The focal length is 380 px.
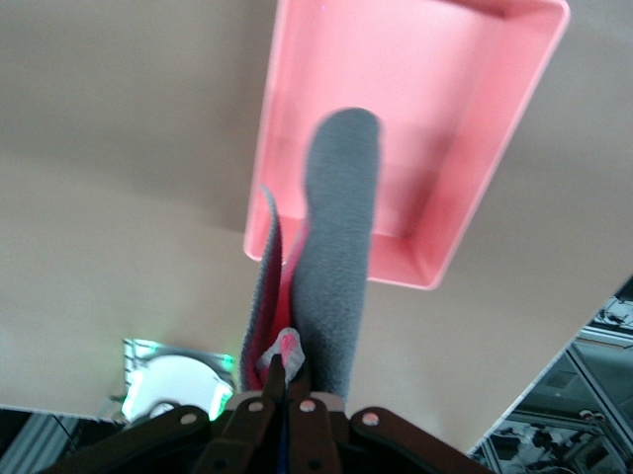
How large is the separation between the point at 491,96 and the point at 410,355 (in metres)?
0.464

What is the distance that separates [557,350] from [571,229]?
0.264m

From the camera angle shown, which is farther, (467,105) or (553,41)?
(467,105)

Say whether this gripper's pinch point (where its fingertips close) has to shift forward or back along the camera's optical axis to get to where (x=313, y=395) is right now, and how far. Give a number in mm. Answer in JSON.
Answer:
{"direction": "back", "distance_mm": 34}

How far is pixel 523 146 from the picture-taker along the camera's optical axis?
0.483 metres

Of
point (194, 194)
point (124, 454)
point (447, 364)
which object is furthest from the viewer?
point (447, 364)

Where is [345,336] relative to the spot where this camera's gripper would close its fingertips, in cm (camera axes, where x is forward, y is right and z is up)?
(0.2, 2.2, 1.7)

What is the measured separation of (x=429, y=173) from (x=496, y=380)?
470 mm

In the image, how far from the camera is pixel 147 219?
1.777 ft

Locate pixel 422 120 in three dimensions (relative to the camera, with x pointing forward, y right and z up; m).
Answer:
(0.466, 0.127, 0.144)

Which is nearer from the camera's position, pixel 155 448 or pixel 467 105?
pixel 155 448

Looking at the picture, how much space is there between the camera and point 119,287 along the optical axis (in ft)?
2.001

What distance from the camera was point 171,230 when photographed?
551 mm

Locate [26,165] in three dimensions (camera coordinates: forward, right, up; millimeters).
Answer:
(496, -383, 96)

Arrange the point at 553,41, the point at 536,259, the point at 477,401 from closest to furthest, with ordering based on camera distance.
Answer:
the point at 553,41
the point at 536,259
the point at 477,401

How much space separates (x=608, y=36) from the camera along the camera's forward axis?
1.363ft

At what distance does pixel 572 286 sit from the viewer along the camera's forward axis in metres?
0.605

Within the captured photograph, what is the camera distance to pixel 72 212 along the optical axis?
0.535 metres

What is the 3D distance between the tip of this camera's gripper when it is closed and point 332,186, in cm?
9.3

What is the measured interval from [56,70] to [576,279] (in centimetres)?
76.9

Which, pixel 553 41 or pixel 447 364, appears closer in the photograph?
pixel 553 41

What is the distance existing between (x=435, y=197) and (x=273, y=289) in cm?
37.5

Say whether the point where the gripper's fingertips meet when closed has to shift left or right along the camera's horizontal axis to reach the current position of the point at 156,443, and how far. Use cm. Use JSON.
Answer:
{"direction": "left", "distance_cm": 3.1}

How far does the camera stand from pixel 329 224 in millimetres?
184

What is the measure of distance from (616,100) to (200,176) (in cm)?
52.1

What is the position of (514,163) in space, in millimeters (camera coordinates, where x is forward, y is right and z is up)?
(495, 255, 98)

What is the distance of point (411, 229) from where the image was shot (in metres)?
0.549
